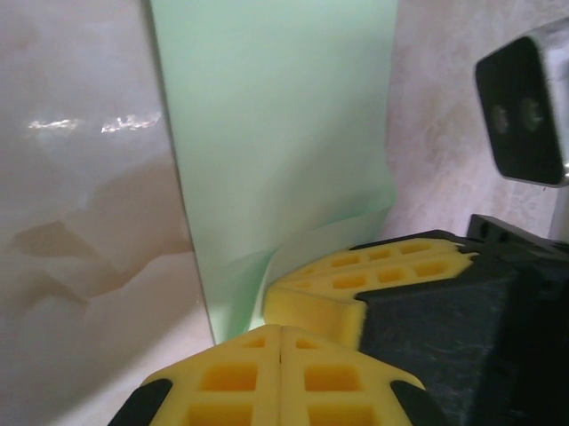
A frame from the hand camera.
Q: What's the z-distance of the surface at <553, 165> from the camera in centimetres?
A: 9.2
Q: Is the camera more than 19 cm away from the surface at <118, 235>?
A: No
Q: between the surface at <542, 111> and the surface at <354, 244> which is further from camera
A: surface at <354, 244>
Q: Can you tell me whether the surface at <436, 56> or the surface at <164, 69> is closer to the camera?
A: surface at <164, 69>
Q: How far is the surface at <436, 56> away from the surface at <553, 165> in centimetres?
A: 9.6
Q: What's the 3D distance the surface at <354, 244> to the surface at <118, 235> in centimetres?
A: 9.8
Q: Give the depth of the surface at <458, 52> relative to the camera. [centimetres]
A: 18.0
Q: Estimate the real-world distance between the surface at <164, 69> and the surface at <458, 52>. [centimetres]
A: 16.4
